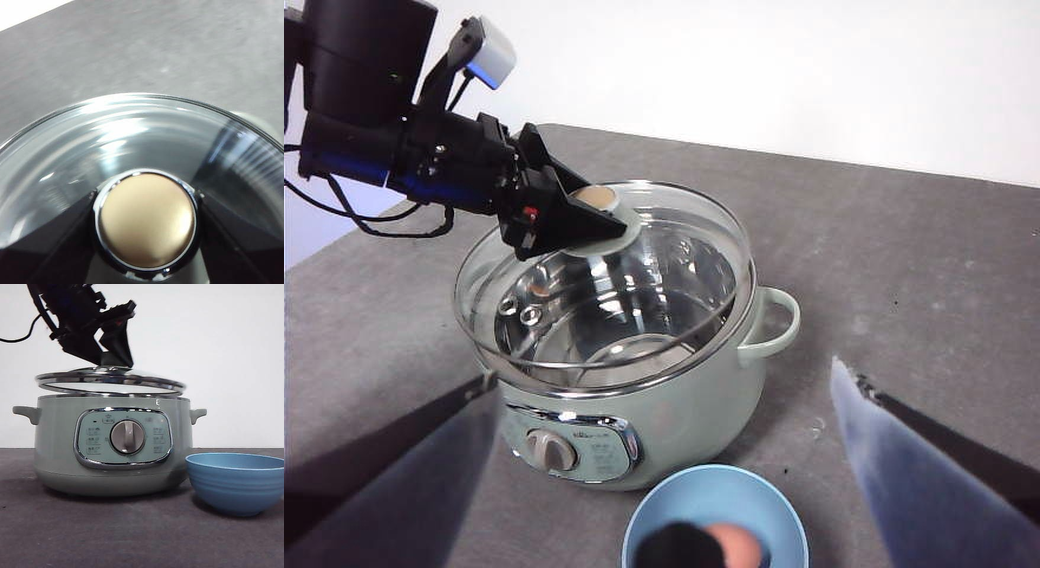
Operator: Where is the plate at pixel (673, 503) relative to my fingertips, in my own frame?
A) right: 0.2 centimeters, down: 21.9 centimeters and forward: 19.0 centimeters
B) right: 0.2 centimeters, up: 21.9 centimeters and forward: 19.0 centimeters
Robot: A)
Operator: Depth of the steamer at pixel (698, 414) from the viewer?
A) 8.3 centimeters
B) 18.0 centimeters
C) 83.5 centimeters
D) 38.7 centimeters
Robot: D)
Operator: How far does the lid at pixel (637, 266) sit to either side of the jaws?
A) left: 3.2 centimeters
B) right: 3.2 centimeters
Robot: A)
